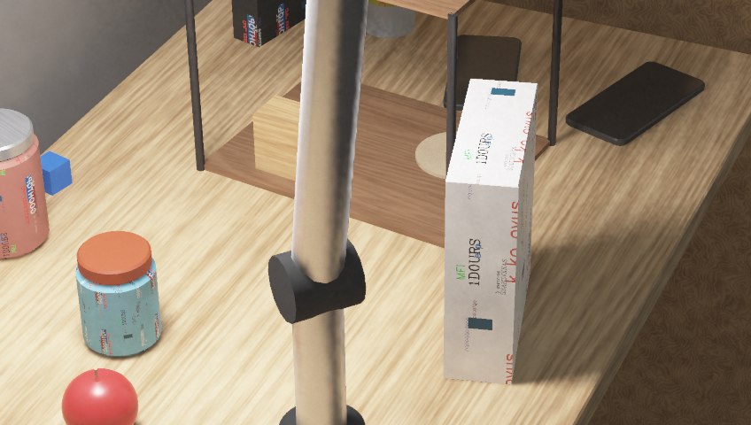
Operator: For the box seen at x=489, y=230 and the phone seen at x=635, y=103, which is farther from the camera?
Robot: phone
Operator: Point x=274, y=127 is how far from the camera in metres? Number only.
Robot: 1.90
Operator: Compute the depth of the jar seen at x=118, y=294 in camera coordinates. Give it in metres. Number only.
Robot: 1.66
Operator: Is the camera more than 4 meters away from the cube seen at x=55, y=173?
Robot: No
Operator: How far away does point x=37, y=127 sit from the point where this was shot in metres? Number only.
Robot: 2.08
